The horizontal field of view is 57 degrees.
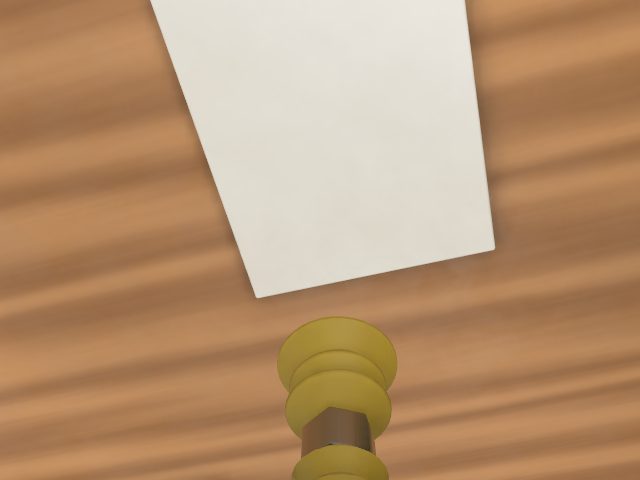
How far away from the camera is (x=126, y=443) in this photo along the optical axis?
46.8 centimetres

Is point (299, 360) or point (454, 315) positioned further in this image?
point (454, 315)

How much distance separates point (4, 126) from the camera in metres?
0.347

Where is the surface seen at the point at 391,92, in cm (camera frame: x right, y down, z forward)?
(4.0, -8.2, 32.7)

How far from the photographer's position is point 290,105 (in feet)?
1.086

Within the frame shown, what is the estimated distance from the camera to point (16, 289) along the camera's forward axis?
0.400 metres

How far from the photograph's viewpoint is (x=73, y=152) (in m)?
0.354

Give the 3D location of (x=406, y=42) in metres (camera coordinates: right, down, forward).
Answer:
(0.046, -0.106, 0.314)

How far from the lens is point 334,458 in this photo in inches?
3.64

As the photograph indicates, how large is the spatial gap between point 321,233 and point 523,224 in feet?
0.423

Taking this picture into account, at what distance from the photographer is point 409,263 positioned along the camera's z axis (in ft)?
1.242

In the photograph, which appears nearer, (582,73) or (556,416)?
(582,73)

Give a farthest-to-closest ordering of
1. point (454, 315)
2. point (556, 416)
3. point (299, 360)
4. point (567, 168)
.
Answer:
point (556, 416), point (454, 315), point (567, 168), point (299, 360)

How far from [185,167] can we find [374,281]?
14.4 cm

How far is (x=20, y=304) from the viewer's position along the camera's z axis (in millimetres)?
406

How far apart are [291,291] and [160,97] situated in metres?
0.147

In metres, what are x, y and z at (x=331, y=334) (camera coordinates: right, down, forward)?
(0.002, 0.019, 0.115)

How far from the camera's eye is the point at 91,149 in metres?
0.353

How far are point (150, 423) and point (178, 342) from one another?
85 mm

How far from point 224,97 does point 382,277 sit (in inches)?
6.13

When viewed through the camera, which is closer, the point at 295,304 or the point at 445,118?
the point at 445,118

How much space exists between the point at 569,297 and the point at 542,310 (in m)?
0.020

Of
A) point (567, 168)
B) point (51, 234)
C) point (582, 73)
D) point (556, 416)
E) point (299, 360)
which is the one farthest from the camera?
point (556, 416)
